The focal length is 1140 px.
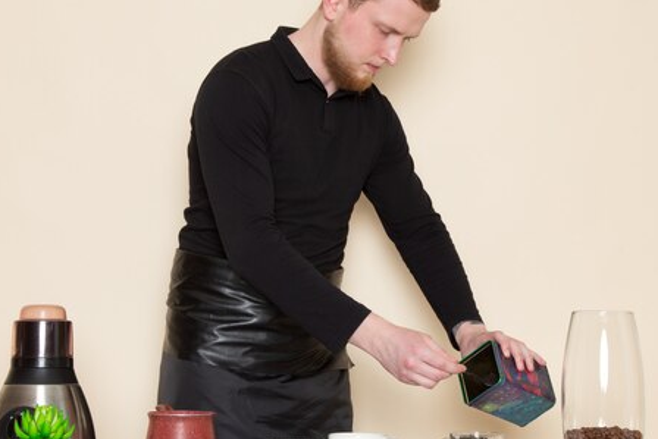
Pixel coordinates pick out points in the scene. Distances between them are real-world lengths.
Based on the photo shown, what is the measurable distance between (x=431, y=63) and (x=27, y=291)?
115 centimetres

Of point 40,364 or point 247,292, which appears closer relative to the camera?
point 40,364

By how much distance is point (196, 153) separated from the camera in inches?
95.4

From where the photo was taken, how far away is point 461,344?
94.8 inches

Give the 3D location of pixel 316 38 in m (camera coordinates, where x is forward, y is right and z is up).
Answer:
(2.41, -0.03, 0.38)

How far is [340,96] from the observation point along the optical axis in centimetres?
243

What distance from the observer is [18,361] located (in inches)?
77.1

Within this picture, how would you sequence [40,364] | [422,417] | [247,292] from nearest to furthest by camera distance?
[40,364], [247,292], [422,417]

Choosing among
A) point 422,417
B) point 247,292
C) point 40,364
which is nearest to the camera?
point 40,364

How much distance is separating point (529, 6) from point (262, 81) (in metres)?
0.89

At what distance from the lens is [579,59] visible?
285cm

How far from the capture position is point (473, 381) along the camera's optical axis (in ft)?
6.39

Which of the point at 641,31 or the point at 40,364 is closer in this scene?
the point at 40,364

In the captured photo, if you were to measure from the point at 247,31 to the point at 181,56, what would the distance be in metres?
0.18

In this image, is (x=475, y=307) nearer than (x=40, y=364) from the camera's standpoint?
No

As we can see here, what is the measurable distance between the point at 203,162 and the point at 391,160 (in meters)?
0.54

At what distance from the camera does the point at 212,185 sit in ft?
7.14

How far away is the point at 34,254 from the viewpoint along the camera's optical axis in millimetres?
2815

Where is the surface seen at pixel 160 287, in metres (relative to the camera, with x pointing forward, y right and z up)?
(2.82, -0.42, -0.17)

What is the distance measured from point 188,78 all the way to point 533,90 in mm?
862

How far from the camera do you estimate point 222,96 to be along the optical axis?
2238 millimetres

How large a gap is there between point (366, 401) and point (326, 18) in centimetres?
98

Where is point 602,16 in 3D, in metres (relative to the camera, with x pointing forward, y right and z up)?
(2.86, 0.69, 0.51)
